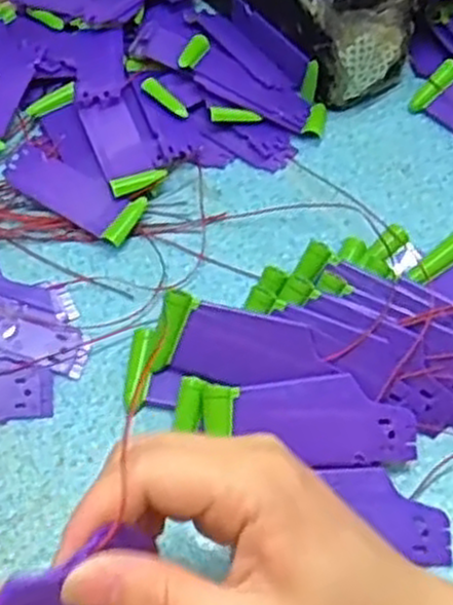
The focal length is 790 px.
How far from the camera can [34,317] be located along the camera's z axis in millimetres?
368

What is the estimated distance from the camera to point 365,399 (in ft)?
1.128

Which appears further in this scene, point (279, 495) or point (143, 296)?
point (143, 296)

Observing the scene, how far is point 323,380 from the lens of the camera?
344 millimetres

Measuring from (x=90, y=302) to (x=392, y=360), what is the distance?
144 mm

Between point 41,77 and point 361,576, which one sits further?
point 41,77

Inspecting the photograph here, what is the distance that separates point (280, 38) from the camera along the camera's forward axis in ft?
1.491

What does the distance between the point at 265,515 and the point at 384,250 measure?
0.603ft

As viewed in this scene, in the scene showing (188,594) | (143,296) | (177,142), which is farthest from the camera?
(177,142)

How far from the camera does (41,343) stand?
36.3 centimetres

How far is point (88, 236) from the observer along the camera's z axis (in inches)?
15.83

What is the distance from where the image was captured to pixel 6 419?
1.146 ft

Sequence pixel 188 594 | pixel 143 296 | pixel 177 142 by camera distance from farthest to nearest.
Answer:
pixel 177 142 > pixel 143 296 > pixel 188 594

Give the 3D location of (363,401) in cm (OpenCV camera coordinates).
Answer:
(5.8, 4.2, 34.4)

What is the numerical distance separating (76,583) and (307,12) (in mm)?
327

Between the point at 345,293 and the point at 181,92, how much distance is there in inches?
6.21

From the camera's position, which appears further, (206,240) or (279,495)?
(206,240)

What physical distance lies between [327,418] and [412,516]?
51mm

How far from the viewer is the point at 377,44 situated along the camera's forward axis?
0.428 meters

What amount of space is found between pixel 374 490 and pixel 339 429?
0.092ft

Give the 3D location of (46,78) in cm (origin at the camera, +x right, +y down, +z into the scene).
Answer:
(-10.3, -12.9, 44.4)

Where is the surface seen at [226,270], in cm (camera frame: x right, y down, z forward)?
(0.0, -1.6, 39.8)

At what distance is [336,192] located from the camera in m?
0.424
